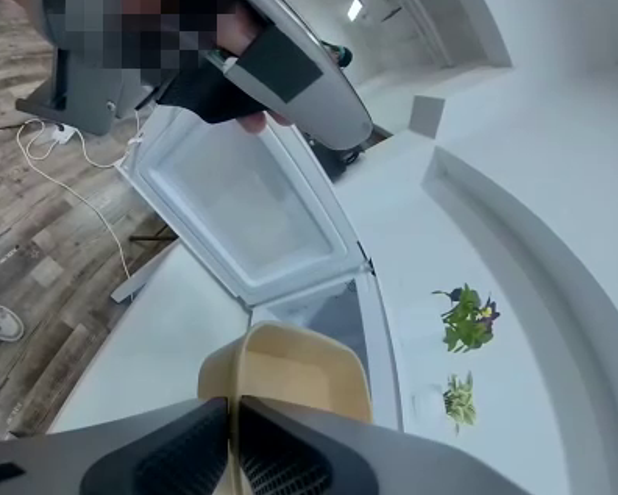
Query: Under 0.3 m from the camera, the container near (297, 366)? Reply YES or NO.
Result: YES
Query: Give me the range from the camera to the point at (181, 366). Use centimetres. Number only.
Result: 26.7
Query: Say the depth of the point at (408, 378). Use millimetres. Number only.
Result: 349
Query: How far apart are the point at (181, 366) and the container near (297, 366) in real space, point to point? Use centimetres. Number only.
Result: 21.2
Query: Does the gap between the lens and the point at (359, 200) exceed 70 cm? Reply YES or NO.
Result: YES
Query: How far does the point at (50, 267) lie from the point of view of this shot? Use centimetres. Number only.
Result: 52.8
